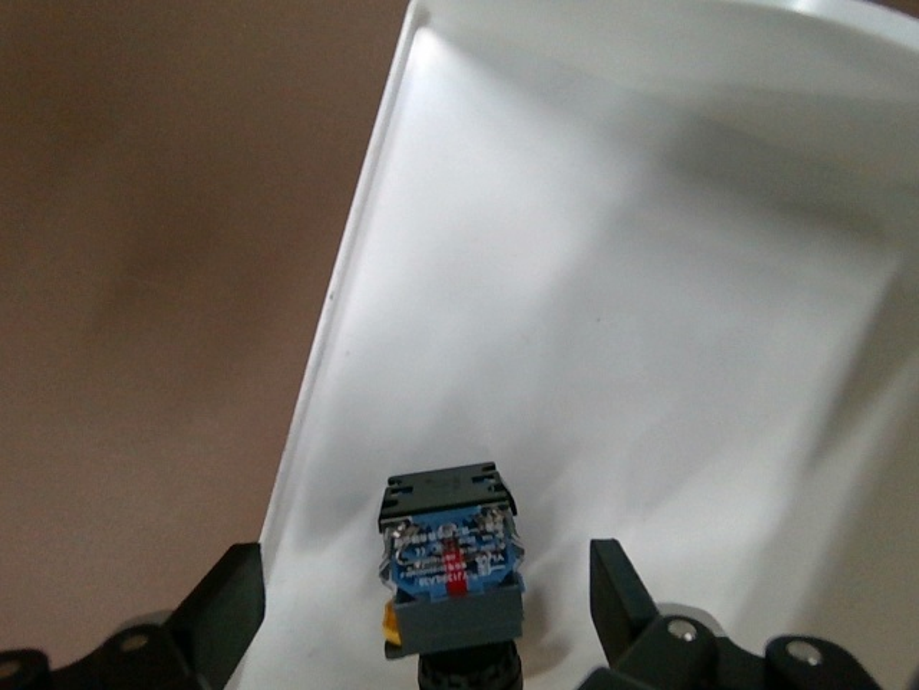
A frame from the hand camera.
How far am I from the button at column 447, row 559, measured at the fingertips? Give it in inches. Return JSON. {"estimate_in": 0.6}
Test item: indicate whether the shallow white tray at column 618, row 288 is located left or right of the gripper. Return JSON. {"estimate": "right"}
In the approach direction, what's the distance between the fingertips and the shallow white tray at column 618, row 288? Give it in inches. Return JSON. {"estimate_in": 0.7}
